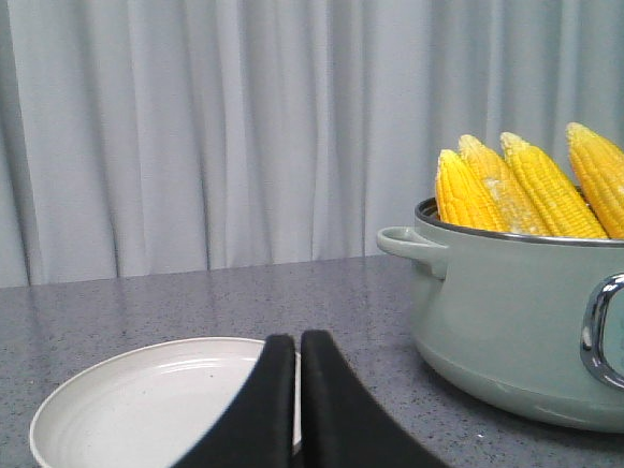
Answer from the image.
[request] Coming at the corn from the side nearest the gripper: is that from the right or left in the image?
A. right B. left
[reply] B
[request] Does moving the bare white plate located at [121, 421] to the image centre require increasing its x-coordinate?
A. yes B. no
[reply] A
